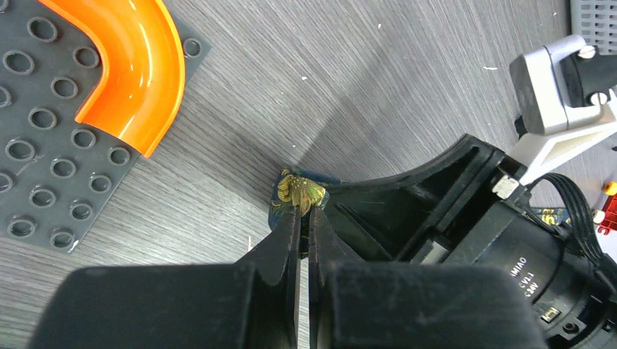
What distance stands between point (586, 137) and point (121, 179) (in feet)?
0.708

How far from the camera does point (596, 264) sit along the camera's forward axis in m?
0.148

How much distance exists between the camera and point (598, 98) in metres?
0.130

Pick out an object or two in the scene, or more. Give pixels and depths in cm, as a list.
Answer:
- grey baseplate (36, 145): 13.4 cm

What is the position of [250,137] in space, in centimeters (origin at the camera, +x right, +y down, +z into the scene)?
(-3.6, -2.4, 19.8)

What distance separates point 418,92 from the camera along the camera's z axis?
0.266 metres

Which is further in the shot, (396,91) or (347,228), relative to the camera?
(396,91)

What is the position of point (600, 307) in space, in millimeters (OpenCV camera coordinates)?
(130, 58, 138)

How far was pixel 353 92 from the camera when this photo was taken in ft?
0.753

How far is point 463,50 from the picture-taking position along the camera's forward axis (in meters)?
0.279

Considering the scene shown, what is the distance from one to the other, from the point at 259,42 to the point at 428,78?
0.156 metres

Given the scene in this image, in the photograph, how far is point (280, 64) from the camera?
0.634 ft

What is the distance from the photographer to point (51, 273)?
162 mm

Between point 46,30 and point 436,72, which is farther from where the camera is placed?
point 436,72

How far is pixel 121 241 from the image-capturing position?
175 millimetres

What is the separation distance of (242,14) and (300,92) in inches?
2.25

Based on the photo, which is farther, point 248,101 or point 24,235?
point 248,101

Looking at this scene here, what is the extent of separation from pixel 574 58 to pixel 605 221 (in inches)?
29.03
